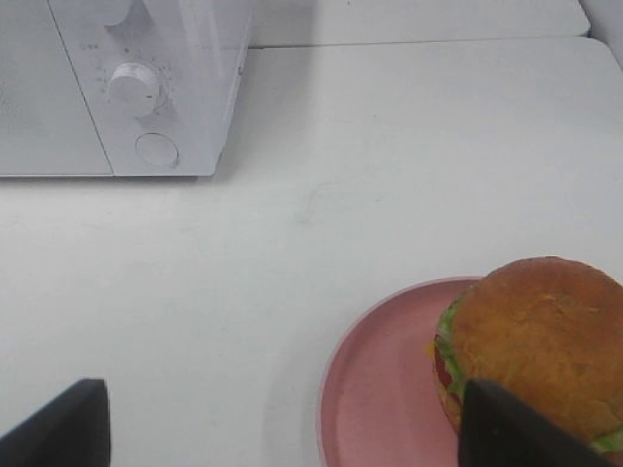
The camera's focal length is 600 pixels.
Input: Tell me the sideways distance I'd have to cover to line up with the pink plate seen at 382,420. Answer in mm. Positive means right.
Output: +64
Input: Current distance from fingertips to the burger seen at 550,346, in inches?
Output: 8.3
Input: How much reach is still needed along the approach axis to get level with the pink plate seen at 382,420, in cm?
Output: 21.1
